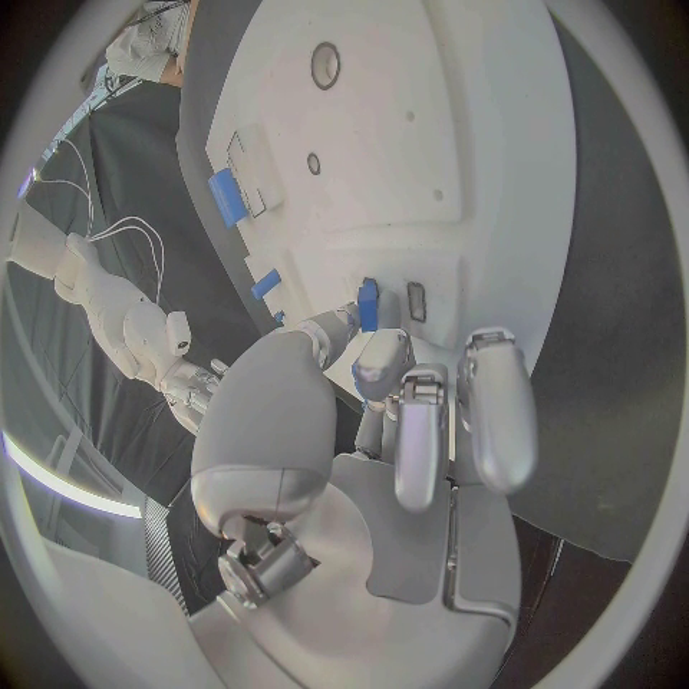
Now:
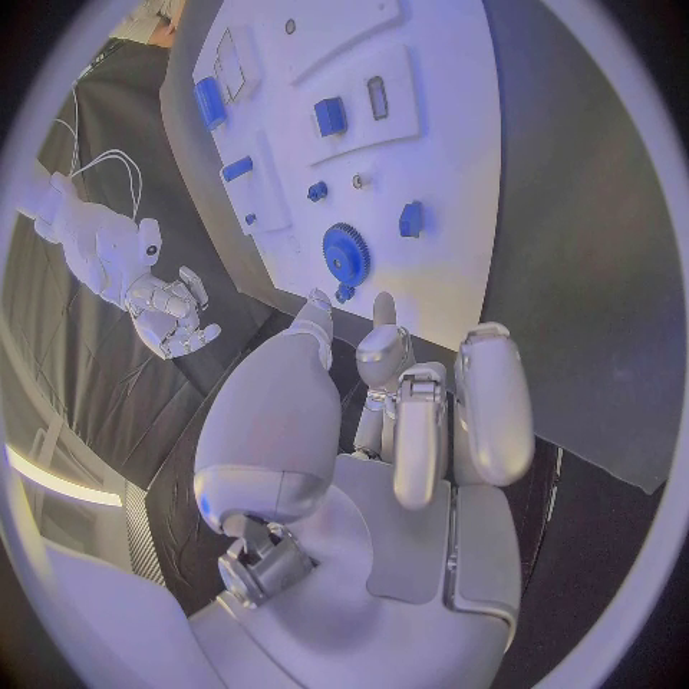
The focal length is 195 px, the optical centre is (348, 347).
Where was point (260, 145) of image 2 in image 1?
[287, 263]
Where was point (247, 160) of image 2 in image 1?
[274, 273]
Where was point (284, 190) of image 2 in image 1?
[314, 307]
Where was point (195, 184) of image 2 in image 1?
[219, 242]
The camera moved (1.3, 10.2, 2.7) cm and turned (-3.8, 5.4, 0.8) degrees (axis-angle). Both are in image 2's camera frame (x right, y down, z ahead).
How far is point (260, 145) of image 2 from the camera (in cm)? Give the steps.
Match in image 1: (287, 263)
Lens distortion: too large to triangulate
Depth: about 16.9 cm
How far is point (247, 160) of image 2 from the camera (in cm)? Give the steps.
Match in image 1: (274, 273)
Lens distortion: too large to triangulate
Depth: about 18.1 cm
